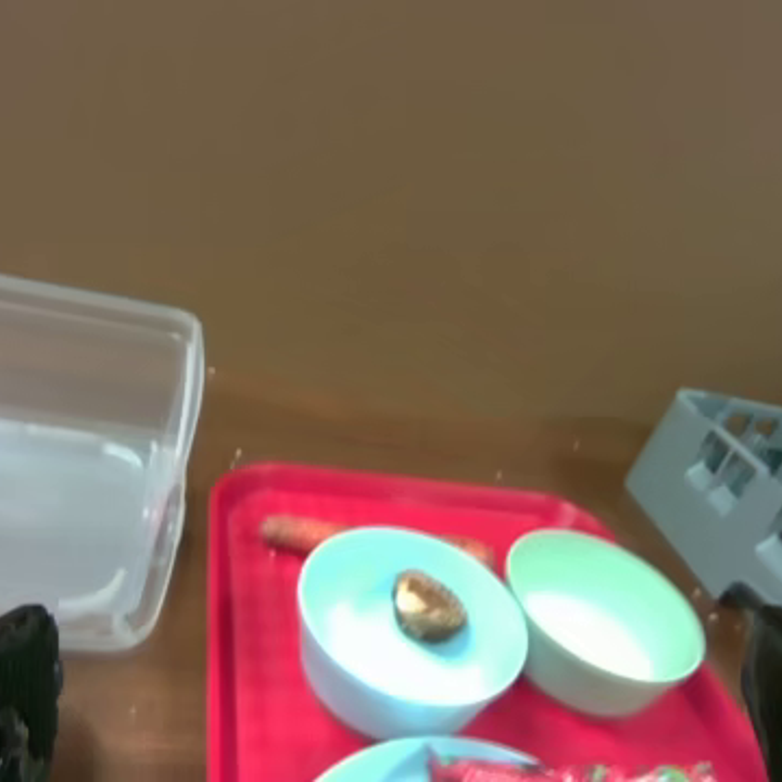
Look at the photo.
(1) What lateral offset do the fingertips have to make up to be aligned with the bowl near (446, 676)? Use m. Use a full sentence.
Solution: The sideways correction needed to align the end effector with the bowl near (446, 676) is 0.021 metres to the right.
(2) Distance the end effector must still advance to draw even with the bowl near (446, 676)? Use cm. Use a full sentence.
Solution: Along where the gripper points, the separation between its tips and the bowl near (446, 676) is 19.7 centimetres.
